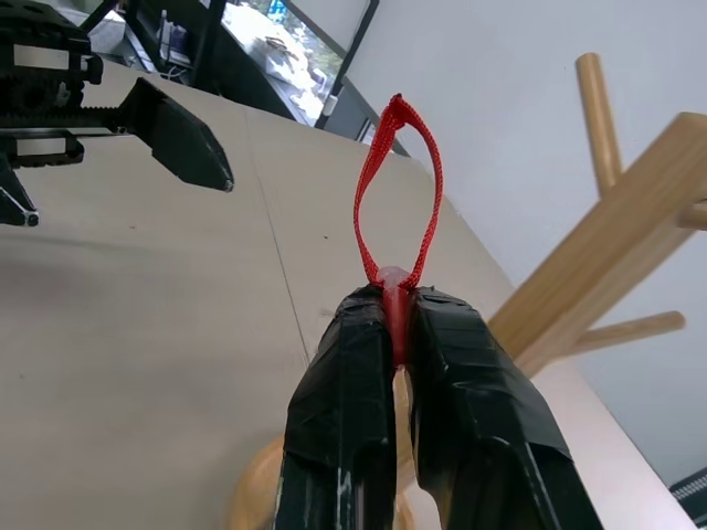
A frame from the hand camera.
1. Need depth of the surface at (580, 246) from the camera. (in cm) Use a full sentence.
The estimated depth of the surface at (580, 246) from the camera is 13.9 centimeters.
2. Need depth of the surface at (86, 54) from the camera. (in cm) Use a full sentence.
The estimated depth of the surface at (86, 54) from the camera is 18.5 centimeters.
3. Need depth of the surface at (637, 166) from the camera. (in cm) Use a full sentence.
The estimated depth of the surface at (637, 166) from the camera is 12.7 centimeters.
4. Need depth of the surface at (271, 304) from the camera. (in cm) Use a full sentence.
The estimated depth of the surface at (271, 304) from the camera is 38.9 centimeters.
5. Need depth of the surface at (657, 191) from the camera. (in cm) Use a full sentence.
The estimated depth of the surface at (657, 191) from the camera is 12.5 centimeters.
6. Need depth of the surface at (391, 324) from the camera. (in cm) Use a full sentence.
The estimated depth of the surface at (391, 324) from the camera is 8.7 centimeters.
